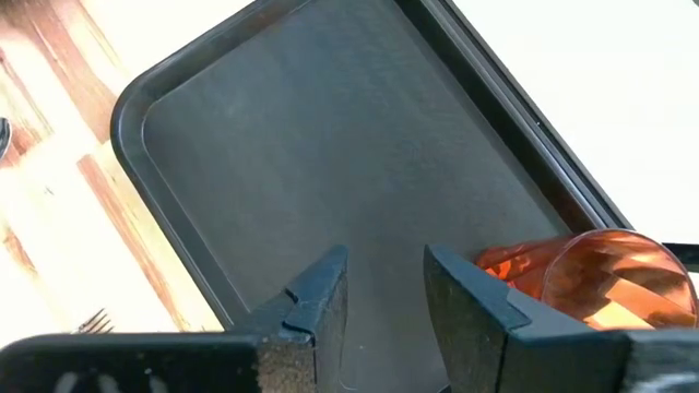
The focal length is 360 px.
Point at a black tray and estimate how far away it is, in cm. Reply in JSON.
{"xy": [335, 126], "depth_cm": 38.0}
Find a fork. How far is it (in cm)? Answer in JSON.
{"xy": [98, 325], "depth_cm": 35.8}
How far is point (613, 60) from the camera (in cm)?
39.9
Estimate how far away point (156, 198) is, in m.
0.358
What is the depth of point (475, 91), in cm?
37.5
